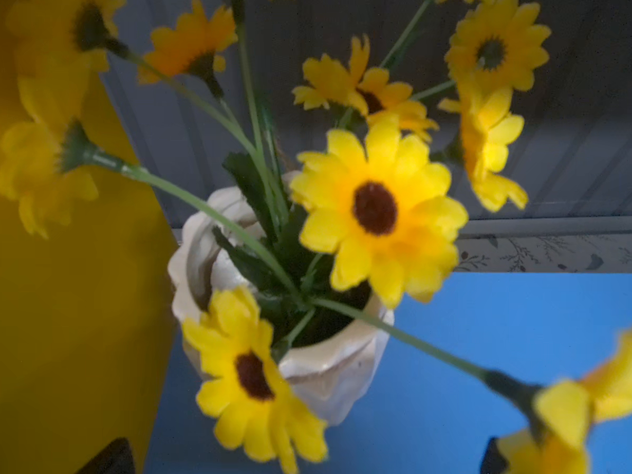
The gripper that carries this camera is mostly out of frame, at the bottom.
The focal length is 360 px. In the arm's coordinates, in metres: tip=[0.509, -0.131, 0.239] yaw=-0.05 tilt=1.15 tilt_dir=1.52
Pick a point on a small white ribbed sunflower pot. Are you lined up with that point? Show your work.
Small white ribbed sunflower pot: pixel (343, 371)
Going straight down, the gripper lands at: (306, 454)
Offset right in the picture ≈ 0.013 m
Offset up in the picture ≈ 0.026 m
Picture right, in the arm's axes = (cos(yaw), sin(yaw)) = (cos(-0.05), sin(-0.05)) = (0.999, -0.050)
Picture up, in the arm's axes = (-sin(yaw), cos(yaw)) = (0.050, 0.999)
Move = offset right × picture right + offset up × picture up = 0.013 × (0.999, -0.050) + 0.026 × (0.050, 0.999) = (0.014, 0.025) m
Goal = tip + move = (0.509, -0.131) + (0.014, 0.025) = (0.523, -0.106) m
Length of the move = √(0.014² + 0.025²) = 0.029 m
Lined up (within 0.02 m)? 0.029 ≥ 0.02, so no
